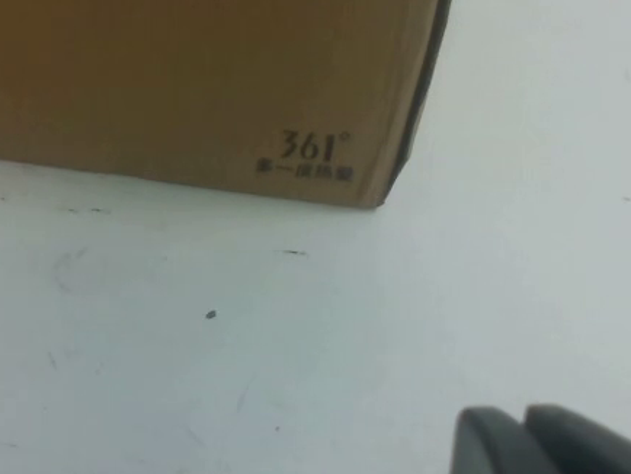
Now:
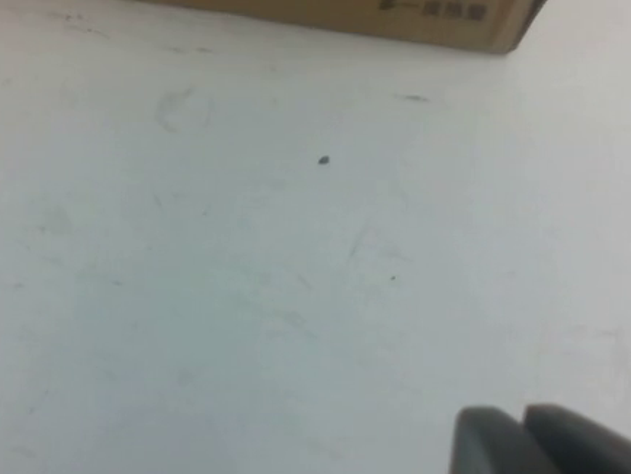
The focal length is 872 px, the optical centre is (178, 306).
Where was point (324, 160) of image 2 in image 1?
[211, 315]
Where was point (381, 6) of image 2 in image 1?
[259, 169]
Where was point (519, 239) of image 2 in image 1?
[393, 385]
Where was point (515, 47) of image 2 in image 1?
[382, 202]
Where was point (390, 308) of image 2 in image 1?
[275, 460]
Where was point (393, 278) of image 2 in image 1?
[277, 429]
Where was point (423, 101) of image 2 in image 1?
[302, 254]
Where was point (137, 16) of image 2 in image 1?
[33, 180]
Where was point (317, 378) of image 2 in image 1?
out of view
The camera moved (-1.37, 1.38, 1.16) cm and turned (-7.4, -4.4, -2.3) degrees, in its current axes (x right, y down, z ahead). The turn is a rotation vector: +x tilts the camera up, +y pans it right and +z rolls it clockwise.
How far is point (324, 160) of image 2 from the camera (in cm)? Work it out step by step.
In image 1: (211, 315)
Lens distortion: small
Without the rotation = (211, 315) rotated by (7.4, 4.4, 2.3) degrees = (281, 204)
Parallax in y = 204 - 160 = 44 px
Pixels from centre = 204 - 306 = -102 px
Depth = (focal length × move down - pixels from centre × move ahead) / parallax = (872 × 1.38 - (-102) × 1.16) / 44 = (1203.36 - (-118.32)) / 44 = 1321.68 / 44 = 30.0 cm
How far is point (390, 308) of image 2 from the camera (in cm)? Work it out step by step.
In image 1: (275, 460)
Lens distortion: small
Without the rotation = (275, 460) rotated by (7.4, 4.4, 2.3) degrees = (338, 352)
Parallax in x = 338 - 390 = -52 px
Pixels from centre = 338 - 178 = 160 px
Depth = (focal length × move right - pixels from centre × move ahead) / parallax = (872 × (-1.37) - 160 × 1.16) / (-52) = (-1194.64 - 185.6) / (-52) = -1380.24 / (-52) = 26.5 cm
